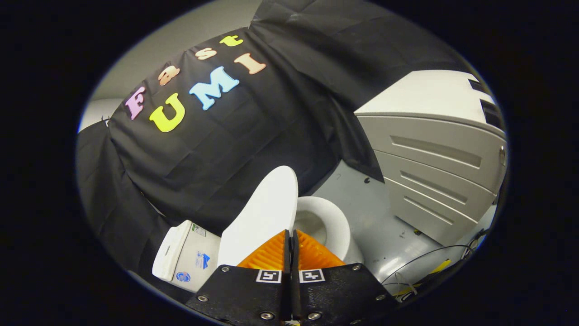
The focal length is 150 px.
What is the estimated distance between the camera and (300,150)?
1175mm

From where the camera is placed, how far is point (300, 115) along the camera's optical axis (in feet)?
3.69

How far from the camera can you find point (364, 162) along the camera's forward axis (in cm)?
103.4

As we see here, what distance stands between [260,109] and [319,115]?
1.536ft

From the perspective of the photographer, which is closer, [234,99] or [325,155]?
[234,99]

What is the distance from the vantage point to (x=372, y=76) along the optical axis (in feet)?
1.98

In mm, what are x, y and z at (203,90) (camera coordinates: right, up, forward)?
(-728, 725, 872)

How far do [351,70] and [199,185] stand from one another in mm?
1397

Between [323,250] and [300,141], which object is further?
[300,141]

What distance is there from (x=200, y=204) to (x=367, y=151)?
1369 mm

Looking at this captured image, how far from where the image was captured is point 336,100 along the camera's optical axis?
91.4 cm

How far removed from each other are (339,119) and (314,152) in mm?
377

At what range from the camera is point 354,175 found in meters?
0.96

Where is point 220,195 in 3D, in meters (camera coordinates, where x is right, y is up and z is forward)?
(-0.569, -0.234, 1.038)

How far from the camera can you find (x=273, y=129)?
1.08 meters

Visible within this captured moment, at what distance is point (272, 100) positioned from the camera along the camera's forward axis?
102.7 centimetres

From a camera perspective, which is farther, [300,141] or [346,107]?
[300,141]
